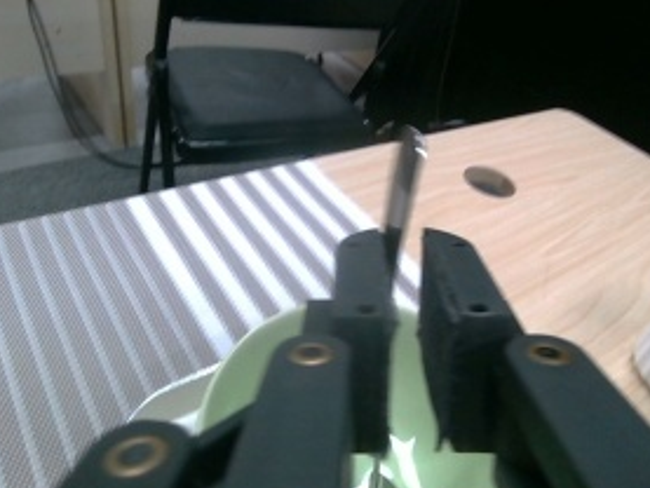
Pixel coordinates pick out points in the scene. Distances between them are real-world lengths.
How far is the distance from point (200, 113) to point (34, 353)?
732mm

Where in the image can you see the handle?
(402, 195)

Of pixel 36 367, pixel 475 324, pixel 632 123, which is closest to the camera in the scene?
pixel 475 324

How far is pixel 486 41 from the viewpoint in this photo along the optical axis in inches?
54.82

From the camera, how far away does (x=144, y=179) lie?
121.8 cm

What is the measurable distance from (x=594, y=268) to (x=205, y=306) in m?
0.294

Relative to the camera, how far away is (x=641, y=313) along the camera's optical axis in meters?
0.354

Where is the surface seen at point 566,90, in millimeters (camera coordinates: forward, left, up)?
(1212, -594, 377)

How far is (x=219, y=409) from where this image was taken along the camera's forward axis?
181 mm

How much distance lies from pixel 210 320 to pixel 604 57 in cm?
117.0

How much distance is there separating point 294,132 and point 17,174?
82.3cm

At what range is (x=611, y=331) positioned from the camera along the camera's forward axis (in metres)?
0.334

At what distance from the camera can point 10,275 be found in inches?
11.43

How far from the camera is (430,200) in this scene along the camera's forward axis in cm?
41.8

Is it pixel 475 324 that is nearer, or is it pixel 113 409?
pixel 475 324

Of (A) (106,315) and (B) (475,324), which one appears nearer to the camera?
(B) (475,324)

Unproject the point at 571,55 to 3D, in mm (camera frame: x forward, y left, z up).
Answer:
(1176, -589, 451)

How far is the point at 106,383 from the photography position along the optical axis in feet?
0.820
